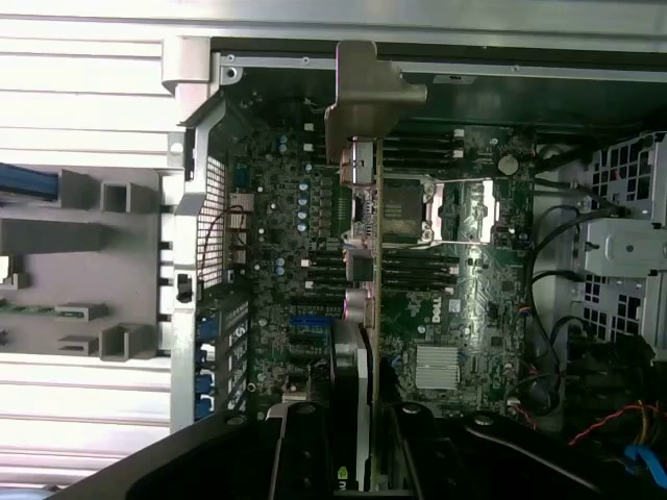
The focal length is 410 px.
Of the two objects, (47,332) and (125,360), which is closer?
(125,360)

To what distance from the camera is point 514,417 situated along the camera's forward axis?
42.8cm

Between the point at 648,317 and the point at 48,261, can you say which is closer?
the point at 648,317

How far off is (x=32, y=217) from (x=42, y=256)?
4.4cm

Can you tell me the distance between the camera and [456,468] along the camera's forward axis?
79mm

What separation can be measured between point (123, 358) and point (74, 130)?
0.253 meters

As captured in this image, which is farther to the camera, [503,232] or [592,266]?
[503,232]

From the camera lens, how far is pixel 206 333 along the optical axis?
0.313 m

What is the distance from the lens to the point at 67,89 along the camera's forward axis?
44.2 centimetres

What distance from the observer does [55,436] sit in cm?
45.9

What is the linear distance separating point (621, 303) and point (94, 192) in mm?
538

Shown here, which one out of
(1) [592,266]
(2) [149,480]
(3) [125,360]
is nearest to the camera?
(2) [149,480]

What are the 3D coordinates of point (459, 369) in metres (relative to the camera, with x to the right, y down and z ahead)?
(0.130, 0.118, 0.422)

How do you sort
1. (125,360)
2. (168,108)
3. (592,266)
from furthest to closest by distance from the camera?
(168,108), (125,360), (592,266)

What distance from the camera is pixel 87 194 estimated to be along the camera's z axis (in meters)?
0.435

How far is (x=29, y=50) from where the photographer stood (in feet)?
1.450

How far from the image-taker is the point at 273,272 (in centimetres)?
42.2

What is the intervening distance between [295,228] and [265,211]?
36mm

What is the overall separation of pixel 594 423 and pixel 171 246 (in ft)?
1.464

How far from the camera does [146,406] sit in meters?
0.455

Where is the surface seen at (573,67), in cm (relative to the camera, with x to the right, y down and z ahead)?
(15.7, -12.2, 26.4)

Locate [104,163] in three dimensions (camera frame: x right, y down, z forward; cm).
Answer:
(-24.8, -10.0, 44.4)

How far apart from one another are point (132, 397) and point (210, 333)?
0.701 ft
